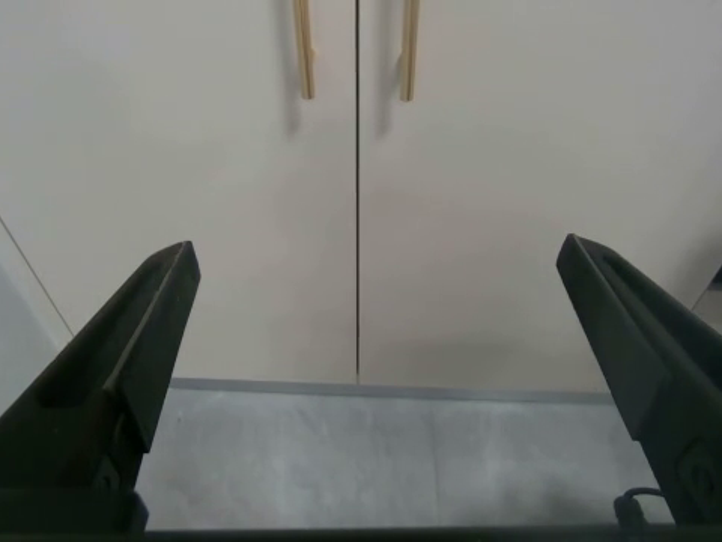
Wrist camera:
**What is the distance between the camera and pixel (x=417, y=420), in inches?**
Somewhere near 29.4 inches.

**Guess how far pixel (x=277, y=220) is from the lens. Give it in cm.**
About 48.2 centimetres.

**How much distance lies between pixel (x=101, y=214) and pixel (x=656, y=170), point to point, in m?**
approx 0.523 metres

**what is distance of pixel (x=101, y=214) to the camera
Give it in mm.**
Maybe 487 millimetres.

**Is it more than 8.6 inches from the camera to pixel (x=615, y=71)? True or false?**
True

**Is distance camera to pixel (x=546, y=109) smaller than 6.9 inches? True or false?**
False

